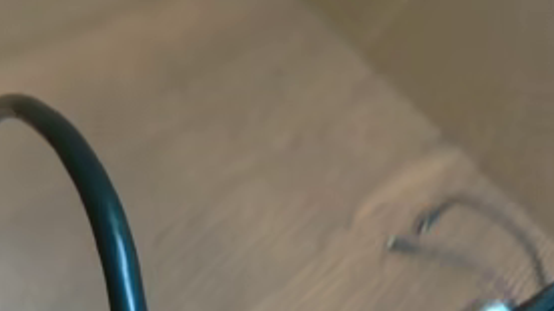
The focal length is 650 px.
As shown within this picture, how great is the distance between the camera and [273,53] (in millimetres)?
883

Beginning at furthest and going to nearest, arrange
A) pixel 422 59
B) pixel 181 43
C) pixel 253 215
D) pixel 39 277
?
pixel 422 59
pixel 181 43
pixel 253 215
pixel 39 277

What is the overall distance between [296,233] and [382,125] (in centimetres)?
24.8

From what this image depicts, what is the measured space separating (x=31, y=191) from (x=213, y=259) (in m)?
0.191

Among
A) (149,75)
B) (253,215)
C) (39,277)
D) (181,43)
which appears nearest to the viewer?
(39,277)

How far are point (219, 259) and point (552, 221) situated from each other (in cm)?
49.1

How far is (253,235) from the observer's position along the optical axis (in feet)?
2.258

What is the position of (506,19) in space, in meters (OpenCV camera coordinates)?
(0.265, -0.161, 0.841)

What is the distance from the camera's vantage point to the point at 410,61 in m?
0.935

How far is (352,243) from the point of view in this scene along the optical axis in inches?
29.53

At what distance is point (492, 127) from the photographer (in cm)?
91.0

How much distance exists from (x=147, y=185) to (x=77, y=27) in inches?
8.75

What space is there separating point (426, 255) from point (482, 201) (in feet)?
0.501

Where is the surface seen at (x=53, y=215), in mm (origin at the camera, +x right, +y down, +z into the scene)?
(-209, 56, 583)

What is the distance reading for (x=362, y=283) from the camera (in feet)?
2.372

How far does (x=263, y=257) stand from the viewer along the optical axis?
2.223ft

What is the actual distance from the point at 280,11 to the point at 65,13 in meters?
0.336

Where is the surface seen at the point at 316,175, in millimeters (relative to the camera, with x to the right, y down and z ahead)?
(42, 24, 786)

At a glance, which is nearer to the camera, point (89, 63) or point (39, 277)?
point (39, 277)

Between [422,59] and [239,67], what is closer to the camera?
[239,67]

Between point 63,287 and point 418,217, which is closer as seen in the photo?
point 63,287

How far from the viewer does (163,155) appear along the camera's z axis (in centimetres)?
69.1

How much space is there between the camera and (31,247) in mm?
555
